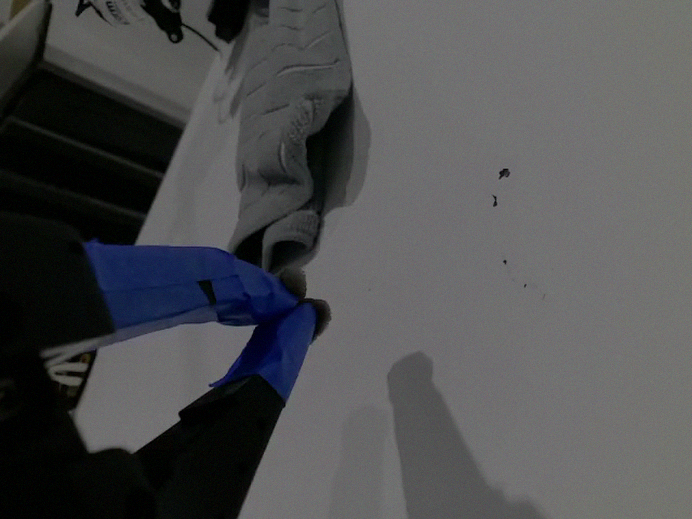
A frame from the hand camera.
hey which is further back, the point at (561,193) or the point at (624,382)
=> point at (561,193)
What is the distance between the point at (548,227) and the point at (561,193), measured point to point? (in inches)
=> 0.4
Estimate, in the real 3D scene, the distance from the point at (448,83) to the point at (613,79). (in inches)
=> 2.8
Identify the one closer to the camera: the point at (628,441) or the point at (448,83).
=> point at (628,441)
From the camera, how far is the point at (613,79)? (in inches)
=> 5.0
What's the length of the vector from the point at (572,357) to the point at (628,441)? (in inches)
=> 0.8
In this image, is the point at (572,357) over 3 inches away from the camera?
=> Yep.
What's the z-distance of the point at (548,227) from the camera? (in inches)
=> 5.1
